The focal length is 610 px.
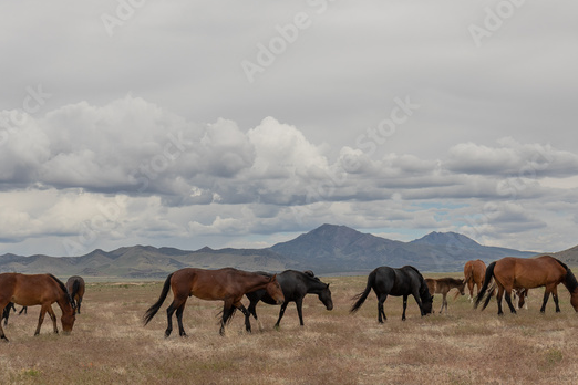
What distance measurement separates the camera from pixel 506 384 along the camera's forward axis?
1405 centimetres

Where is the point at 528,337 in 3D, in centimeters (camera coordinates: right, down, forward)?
(791, 489, 2138)

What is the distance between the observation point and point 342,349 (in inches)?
752

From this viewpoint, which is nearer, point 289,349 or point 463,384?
point 463,384

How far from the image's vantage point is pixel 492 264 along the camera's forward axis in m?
28.8

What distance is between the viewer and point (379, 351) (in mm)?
18736

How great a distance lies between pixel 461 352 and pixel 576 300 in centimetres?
1352

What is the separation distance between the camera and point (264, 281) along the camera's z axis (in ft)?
78.2

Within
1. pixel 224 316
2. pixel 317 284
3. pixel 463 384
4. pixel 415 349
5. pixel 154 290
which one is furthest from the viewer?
pixel 154 290

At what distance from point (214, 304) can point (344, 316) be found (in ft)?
36.9

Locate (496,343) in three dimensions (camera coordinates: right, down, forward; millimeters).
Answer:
(6439, 4776, 20027)

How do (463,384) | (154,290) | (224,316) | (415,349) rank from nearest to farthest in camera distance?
(463,384) → (415,349) → (224,316) → (154,290)

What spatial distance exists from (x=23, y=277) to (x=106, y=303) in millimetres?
22860

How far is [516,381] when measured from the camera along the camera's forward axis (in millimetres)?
14304

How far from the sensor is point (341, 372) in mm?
15307

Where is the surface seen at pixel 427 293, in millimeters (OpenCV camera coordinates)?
(6273, 4692, 28961)

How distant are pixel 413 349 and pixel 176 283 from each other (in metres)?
9.04

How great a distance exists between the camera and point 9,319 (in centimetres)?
2959

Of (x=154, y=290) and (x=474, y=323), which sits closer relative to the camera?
(x=474, y=323)

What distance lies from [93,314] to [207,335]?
12.4 meters

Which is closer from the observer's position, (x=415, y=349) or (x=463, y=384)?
(x=463, y=384)

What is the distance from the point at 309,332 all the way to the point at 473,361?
7682 mm

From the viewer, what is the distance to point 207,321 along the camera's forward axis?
28106 mm
